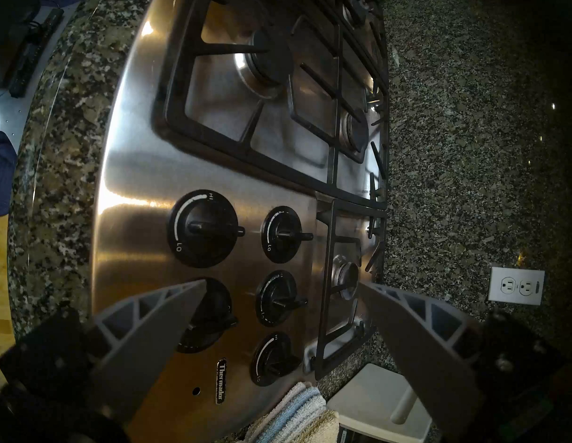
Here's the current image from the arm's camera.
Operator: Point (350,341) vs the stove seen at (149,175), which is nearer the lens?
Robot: the stove seen at (149,175)
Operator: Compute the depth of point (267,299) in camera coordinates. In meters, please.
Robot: approx. 0.250 metres
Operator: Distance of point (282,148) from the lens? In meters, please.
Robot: approx. 0.273 metres
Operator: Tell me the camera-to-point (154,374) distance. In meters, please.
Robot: approx. 0.073 metres
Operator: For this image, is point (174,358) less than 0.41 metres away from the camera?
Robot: yes
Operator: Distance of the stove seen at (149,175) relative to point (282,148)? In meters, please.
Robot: approx. 0.158 metres
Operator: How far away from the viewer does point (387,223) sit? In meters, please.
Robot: approx. 0.554 metres
